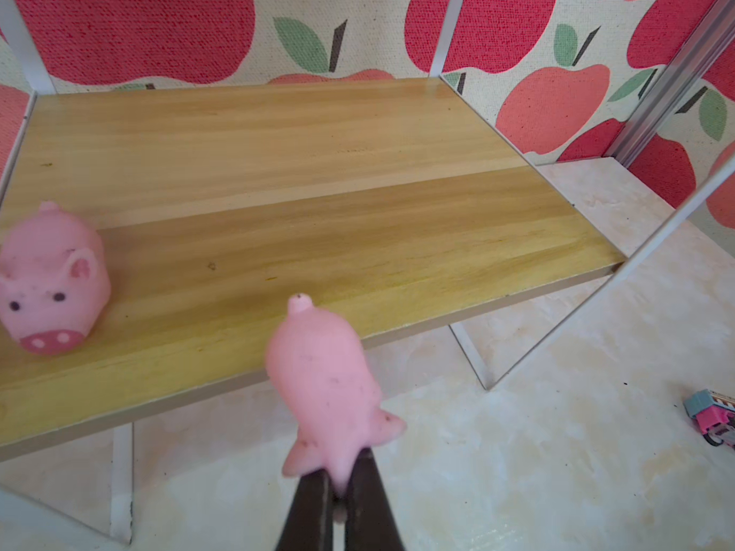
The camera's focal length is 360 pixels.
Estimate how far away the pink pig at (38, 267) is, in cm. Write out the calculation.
Physical span ≈ 4.0 cm
Endpoints: (8, 234), (91, 326)
Apparent span = sqrt((91 - 8)^2 + (326 - 234)^2) = 124 px
Depth = focal length * physical span / apparent span = 360 * 4.0 / 124 = 11.6 cm
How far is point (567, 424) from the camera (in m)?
0.30
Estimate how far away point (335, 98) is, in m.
0.26
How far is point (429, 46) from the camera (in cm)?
39.1
